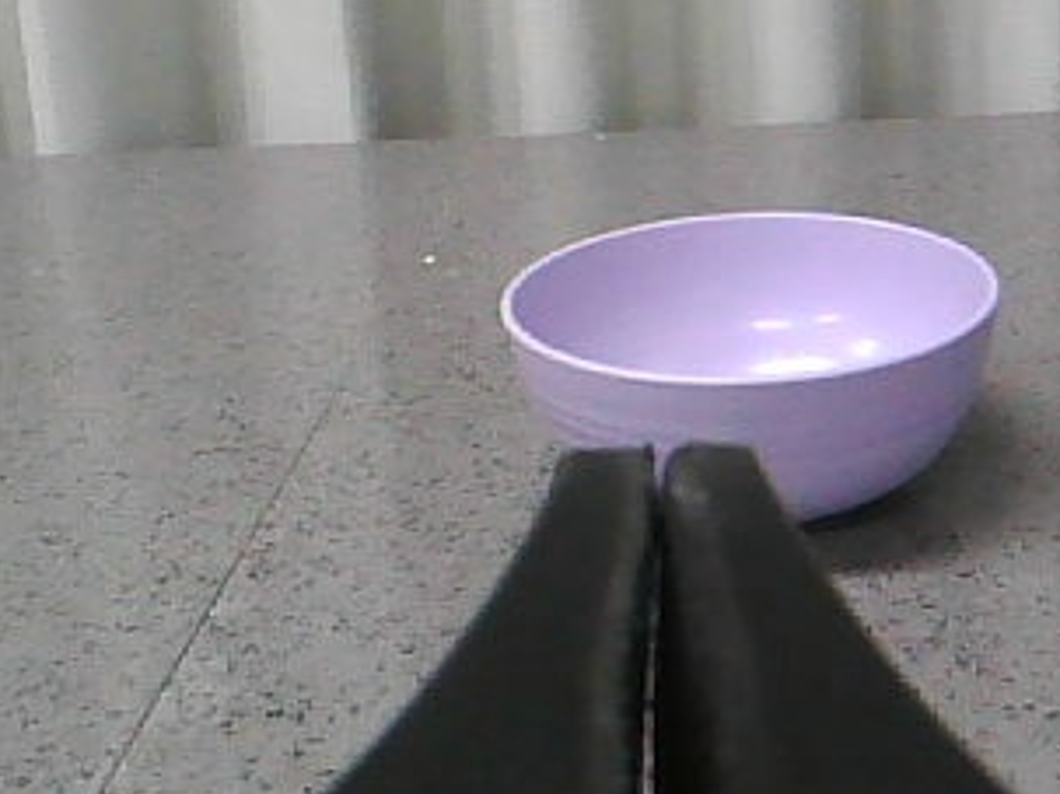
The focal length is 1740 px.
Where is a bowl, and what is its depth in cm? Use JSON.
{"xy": [799, 337], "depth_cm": 51.0}
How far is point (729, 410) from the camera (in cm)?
39.8
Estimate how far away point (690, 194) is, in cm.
75.7
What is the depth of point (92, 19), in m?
0.892
